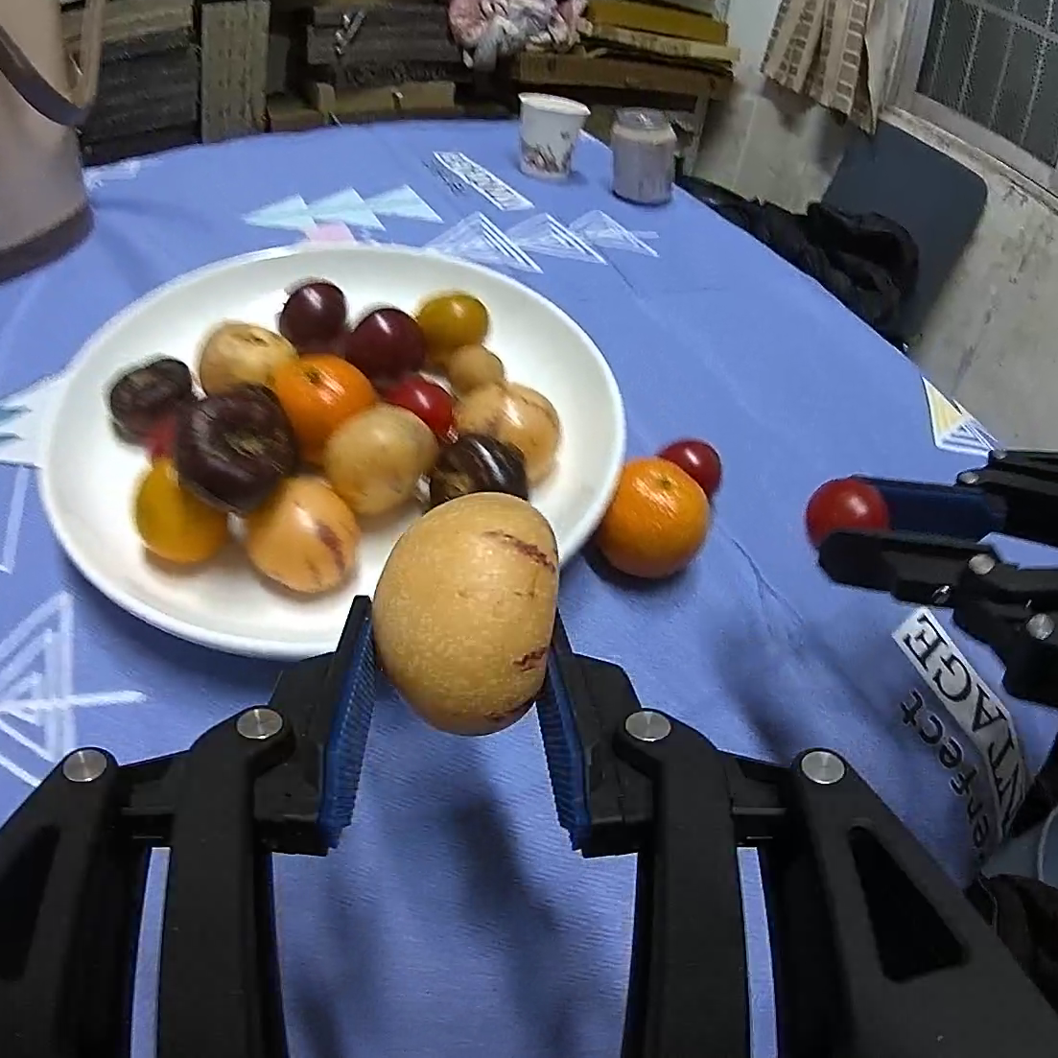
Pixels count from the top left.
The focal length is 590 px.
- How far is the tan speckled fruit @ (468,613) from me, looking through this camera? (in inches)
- 3.6 in
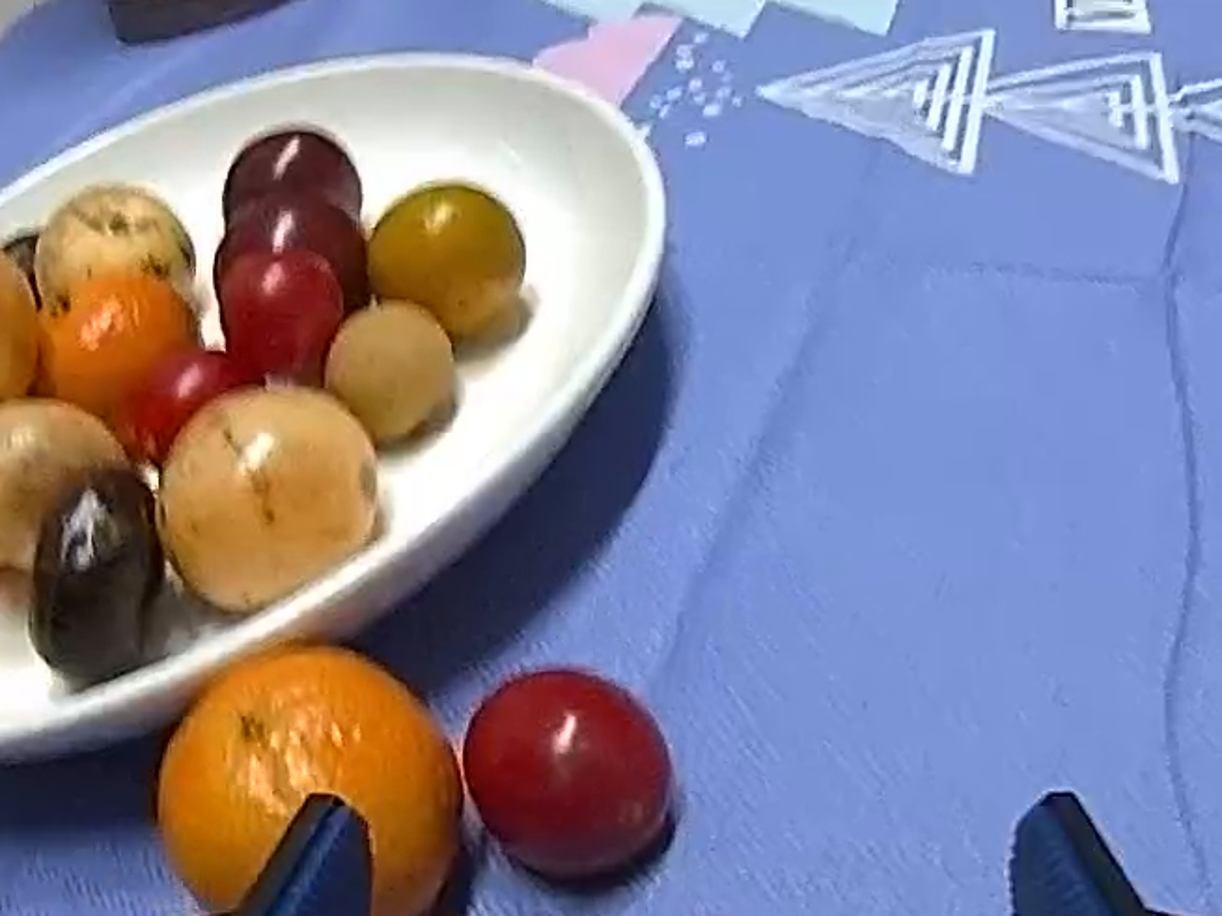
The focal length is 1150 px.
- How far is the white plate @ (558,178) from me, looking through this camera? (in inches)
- 11.5 in
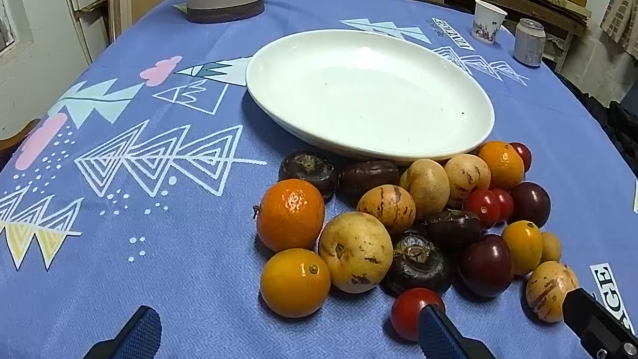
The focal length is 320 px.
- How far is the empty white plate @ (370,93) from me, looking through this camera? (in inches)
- 12.5 in
